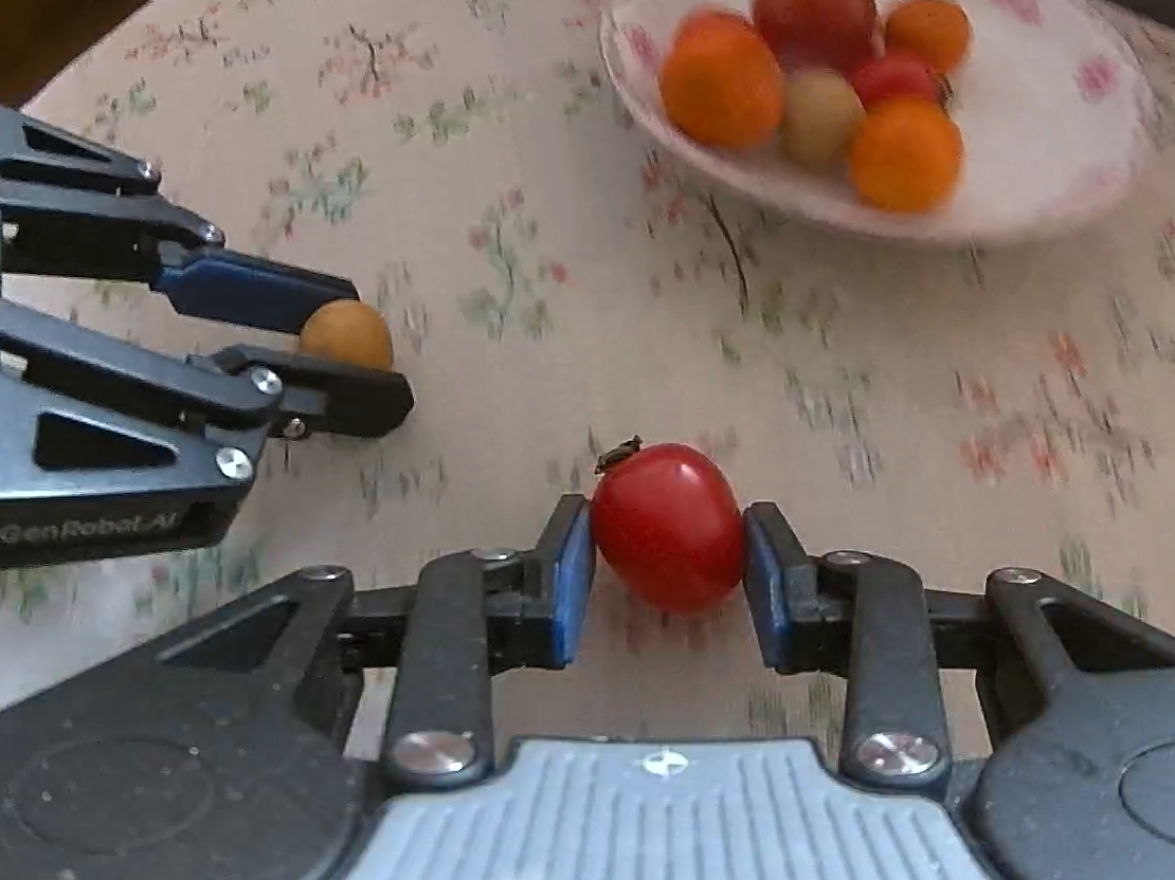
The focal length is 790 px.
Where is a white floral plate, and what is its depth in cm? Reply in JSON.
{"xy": [1053, 95], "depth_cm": 24.6}
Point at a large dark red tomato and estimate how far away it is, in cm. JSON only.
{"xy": [665, 515], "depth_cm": 13.2}
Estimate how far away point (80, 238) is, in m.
0.140
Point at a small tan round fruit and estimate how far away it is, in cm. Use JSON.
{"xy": [347, 333], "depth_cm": 18.2}
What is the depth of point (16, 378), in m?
0.098
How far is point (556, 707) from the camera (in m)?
0.156
